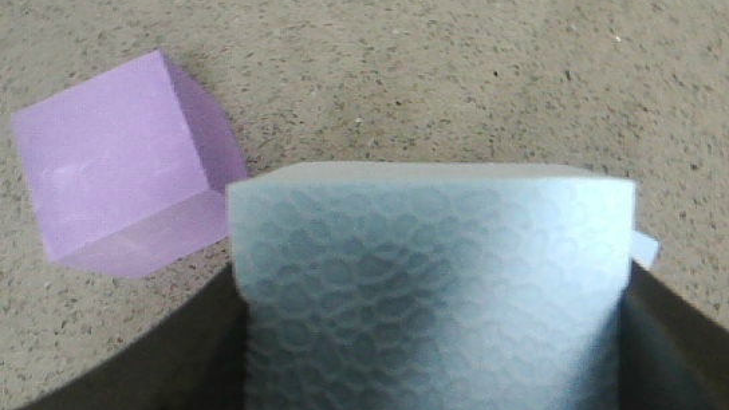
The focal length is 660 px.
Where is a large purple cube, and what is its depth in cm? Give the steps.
Location: (129, 153)
Edge pixels: (36, 213), (228, 127)
Span in pixels = √((228 - 36)² + (213 - 127)²) = 210 px
Physical span ≈ 8.0 cm
Distance from the camera = focal length × physical span / span in pixels = 660 × 8.0 / 210 = 25.1 cm
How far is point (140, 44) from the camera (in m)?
0.315
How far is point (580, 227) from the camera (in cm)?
9.6
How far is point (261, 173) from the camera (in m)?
0.290
